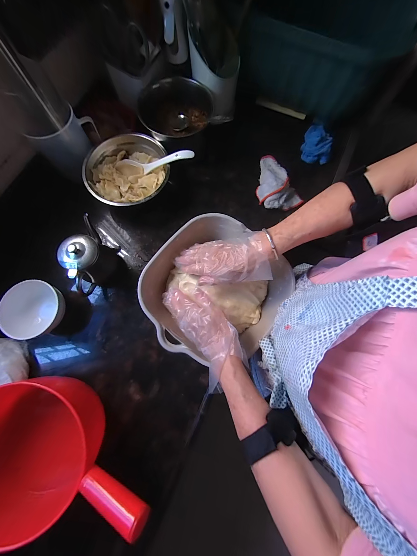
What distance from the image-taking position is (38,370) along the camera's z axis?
430 millimetres

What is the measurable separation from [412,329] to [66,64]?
75.6cm

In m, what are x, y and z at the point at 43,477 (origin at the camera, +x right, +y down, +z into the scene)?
(-0.308, 0.373, 0.384)

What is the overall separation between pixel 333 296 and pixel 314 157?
0.491 metres

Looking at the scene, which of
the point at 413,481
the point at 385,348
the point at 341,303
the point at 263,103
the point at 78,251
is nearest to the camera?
the point at 413,481

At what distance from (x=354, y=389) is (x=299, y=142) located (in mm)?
665

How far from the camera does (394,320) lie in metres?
0.163

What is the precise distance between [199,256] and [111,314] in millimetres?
261

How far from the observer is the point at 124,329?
0.445 metres

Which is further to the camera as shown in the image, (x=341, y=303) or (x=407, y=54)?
(x=407, y=54)

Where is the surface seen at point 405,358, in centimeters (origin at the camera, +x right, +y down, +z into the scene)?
(13.9, 5.7, 14.5)

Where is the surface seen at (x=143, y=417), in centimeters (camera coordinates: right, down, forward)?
(-13.2, 28.4, 41.6)

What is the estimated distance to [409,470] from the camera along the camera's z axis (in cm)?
11.0

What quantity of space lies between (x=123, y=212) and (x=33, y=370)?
387 millimetres

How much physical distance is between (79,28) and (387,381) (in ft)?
2.396

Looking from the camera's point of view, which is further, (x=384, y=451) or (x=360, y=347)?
(x=360, y=347)

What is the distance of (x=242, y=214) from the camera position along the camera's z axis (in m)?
0.523

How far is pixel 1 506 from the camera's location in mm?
325

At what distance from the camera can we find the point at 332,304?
0.715 ft

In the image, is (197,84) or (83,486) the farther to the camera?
(197,84)

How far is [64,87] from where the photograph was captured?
1.616 ft

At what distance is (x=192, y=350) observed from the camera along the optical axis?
35.4 centimetres

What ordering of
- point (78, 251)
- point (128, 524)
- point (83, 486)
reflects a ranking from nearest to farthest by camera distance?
point (128, 524)
point (83, 486)
point (78, 251)
